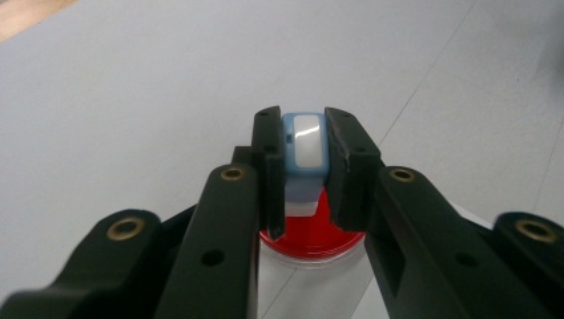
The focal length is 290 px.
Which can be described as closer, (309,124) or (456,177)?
(309,124)

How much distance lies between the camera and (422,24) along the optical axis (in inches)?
9.72

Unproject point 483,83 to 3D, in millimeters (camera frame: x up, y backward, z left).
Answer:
(57, -214, -150)

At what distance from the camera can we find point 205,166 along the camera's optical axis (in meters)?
0.179

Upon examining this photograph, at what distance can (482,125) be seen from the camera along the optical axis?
0.195 m

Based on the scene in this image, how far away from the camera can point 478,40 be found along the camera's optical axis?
23.7 centimetres

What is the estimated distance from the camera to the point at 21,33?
23.9 centimetres

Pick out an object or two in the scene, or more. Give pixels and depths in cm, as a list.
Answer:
- blue-white vial (306,142): 10.5 cm

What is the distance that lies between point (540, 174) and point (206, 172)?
0.205m

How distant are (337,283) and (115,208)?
131 millimetres

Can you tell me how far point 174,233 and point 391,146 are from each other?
0.501 feet

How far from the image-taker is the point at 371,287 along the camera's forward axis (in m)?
0.145

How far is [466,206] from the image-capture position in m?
0.167

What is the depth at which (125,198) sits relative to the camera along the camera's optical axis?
169mm

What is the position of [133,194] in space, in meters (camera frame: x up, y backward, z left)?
(-0.021, -0.170, 0.088)

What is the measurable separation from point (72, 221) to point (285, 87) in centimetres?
15.8

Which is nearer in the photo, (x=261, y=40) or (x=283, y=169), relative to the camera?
(x=283, y=169)

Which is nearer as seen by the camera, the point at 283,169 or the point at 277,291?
the point at 283,169
